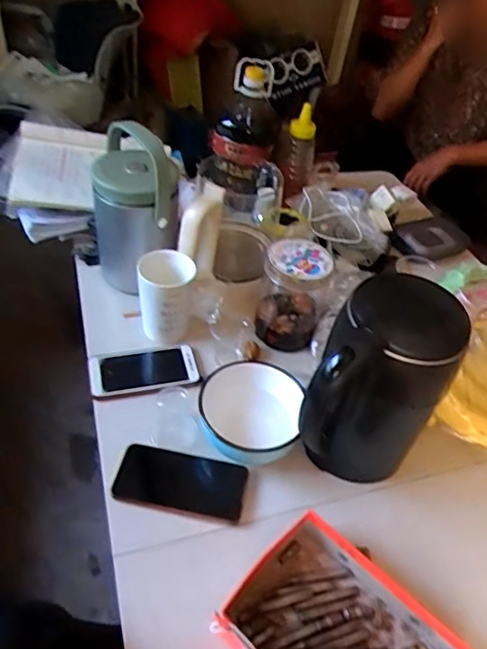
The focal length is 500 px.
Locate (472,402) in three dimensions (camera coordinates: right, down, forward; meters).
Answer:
(0.297, 0.102, 0.653)

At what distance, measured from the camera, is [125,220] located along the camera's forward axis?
0.873m

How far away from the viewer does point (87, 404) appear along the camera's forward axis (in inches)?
45.63

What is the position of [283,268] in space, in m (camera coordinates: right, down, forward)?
(0.056, -0.080, 0.714)

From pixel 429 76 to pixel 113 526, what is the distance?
1.348m

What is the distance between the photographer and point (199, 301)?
0.813m

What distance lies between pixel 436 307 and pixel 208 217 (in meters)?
0.380

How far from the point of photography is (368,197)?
105.5cm

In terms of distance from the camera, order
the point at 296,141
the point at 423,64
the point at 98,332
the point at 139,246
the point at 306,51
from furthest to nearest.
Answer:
the point at 306,51, the point at 423,64, the point at 296,141, the point at 139,246, the point at 98,332

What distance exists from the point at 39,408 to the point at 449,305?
0.920 m

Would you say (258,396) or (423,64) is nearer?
(258,396)

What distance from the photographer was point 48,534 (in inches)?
39.39

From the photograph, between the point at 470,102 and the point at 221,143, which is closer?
the point at 221,143

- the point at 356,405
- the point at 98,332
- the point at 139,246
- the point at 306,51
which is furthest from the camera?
the point at 306,51

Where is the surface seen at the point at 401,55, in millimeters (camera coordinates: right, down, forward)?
(429, -729, 1366)

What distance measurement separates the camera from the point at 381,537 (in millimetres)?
610

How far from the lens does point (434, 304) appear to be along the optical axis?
0.532 metres

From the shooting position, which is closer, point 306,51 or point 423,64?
point 423,64

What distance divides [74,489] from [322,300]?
65.8cm

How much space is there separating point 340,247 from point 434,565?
54.8 centimetres

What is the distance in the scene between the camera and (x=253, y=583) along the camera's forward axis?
0.542 m

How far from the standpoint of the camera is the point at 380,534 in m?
0.612

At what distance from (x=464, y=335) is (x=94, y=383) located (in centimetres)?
48.5
